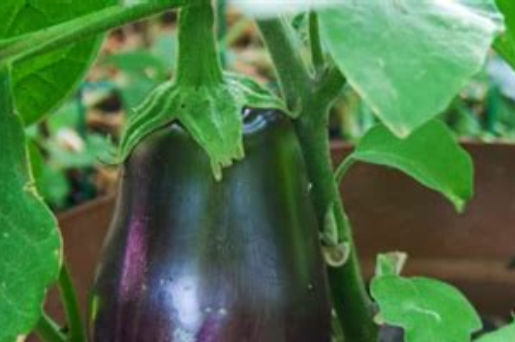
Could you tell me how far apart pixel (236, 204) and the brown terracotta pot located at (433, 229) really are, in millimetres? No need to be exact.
394 millimeters
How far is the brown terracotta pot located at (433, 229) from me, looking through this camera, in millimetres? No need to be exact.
1156 millimeters
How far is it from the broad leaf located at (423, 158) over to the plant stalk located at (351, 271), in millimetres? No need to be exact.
66 millimeters
